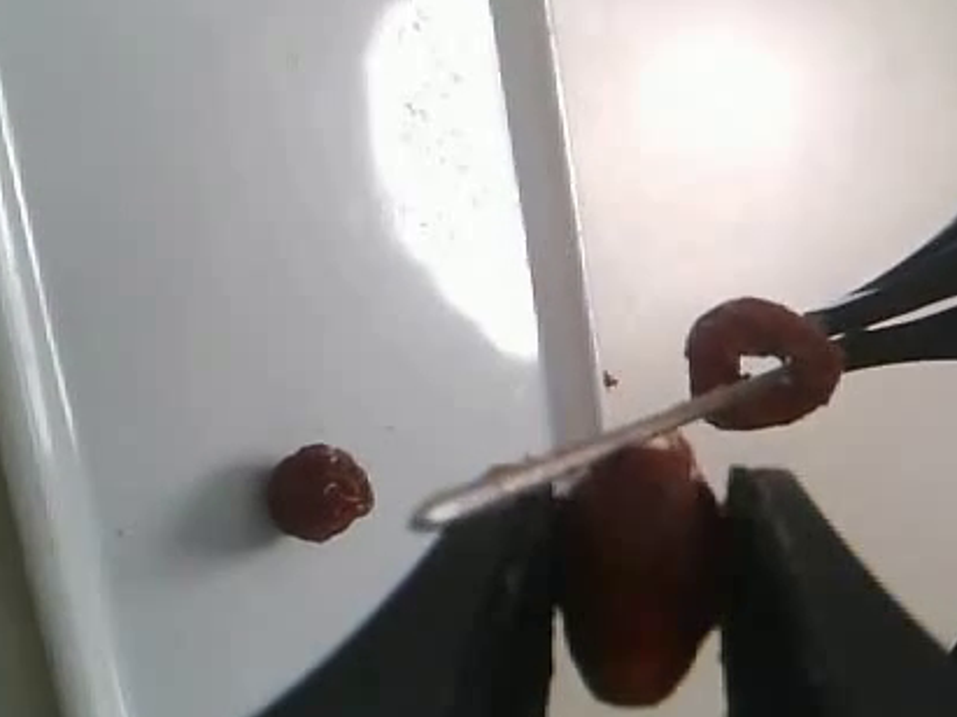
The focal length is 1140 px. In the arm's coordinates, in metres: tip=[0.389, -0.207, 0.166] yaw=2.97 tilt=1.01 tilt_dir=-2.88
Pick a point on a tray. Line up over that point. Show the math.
Tray: pixel (229, 29)
Going straight down, the gripper lands at: (652, 549)
Offset right in the image ≈ 0.080 m (measured parallel to the ground, though from here the point appears left of the landing spot)
Offset up in the image ≈ 0.088 m
Image right, in the arm's axes = (cos(yaw), sin(yaw)) = (cos(2.97), sin(2.97)) = (-0.985, 0.171)
Image up, in the arm's axes = (-sin(yaw), cos(yaw)) = (-0.171, -0.985)
Move = offset right × image right + offset up × image up = 0.080 × (-0.985, 0.171) + 0.088 × (-0.171, -0.985) = (-0.094, -0.073) m
Goal = tip + move = (0.389, -0.207) + (-0.094, -0.073) = (0.295, -0.280) m
Distance to move = √((-0.094)² + (-0.073)²) = 0.119 m
Lined up before moving (within 0.02 m)? 0.119 ≥ 0.02, so no
